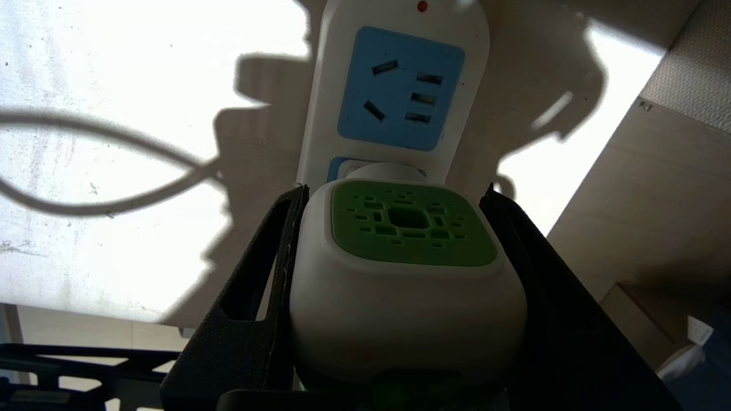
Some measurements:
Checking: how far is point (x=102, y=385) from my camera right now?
Looks like 0.348 m.
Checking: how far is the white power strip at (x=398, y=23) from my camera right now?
Looks like 0.111 m.
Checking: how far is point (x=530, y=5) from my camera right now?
Looks like 0.143 m.
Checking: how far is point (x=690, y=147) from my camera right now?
Looks like 0.853 m.
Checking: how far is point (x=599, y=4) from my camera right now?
Looks like 0.144 m.
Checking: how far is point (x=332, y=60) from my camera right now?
Looks like 0.115 m.
